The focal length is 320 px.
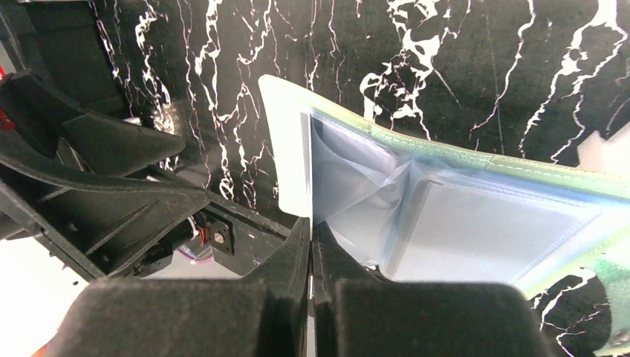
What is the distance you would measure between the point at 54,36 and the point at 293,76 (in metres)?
0.349

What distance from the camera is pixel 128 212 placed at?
199 millimetres

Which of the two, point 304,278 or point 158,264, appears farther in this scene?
point 158,264

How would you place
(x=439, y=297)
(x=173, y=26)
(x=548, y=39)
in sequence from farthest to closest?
(x=173, y=26)
(x=548, y=39)
(x=439, y=297)

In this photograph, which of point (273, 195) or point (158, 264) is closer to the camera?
point (273, 195)

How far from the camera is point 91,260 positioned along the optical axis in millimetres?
187

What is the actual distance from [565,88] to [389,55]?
0.120 m

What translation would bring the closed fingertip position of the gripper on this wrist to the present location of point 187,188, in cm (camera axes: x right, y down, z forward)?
(-8.4, -1.5, 6.6)

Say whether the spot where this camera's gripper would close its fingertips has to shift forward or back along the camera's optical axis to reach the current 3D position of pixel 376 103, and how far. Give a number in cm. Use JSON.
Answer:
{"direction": "forward", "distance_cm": 12.9}

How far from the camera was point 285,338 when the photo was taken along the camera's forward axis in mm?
53

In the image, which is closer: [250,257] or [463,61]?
[463,61]

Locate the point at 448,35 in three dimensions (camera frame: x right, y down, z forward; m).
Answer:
(0.094, -0.103, 0.226)

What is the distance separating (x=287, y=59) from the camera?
30.6cm

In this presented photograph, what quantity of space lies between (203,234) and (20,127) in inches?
14.36

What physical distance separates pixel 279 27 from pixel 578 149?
0.837 feet

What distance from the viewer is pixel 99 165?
0.269 meters

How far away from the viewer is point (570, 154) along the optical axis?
217 mm

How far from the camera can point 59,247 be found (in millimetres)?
174

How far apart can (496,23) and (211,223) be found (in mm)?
460

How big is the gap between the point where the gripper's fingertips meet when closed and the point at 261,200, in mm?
286

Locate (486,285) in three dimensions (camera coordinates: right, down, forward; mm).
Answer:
(18, 11, 33)

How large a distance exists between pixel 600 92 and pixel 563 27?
1.83 inches

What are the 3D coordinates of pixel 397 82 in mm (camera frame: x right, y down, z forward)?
(66, -81, 260)

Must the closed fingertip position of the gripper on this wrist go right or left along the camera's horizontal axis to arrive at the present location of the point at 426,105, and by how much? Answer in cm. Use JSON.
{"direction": "right", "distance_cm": 9.0}

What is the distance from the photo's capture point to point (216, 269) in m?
0.590

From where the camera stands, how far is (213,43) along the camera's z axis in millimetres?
347

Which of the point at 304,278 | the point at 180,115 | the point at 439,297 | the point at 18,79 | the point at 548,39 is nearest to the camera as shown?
the point at 439,297
